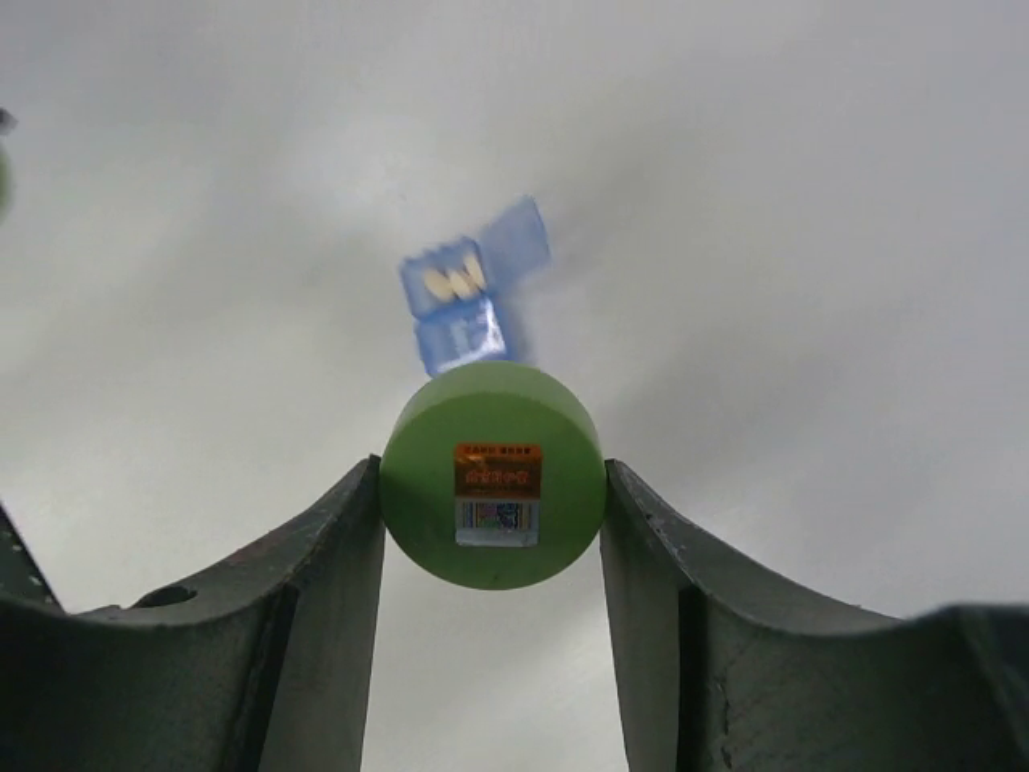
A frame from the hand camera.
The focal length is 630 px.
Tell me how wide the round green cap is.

4.7 centimetres

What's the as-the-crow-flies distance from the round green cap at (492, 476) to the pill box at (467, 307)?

16.1 centimetres

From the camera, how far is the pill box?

28.2 centimetres

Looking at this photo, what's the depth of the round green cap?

13.1 centimetres

